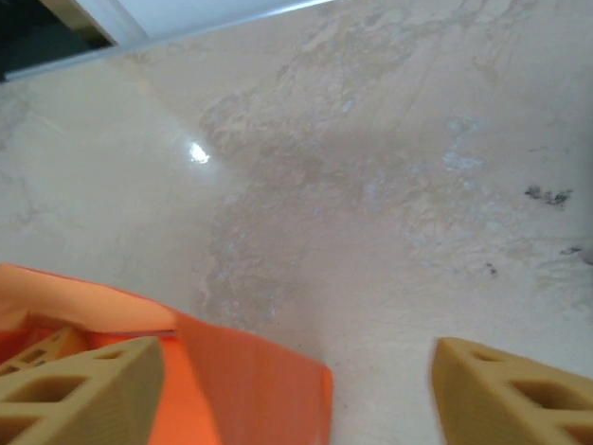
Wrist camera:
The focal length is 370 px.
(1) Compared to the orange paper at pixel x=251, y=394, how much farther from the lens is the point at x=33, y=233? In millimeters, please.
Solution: ~300 mm.
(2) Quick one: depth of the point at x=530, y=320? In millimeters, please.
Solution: ~267 mm.
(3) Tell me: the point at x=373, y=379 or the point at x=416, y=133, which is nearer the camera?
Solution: The point at x=373, y=379.
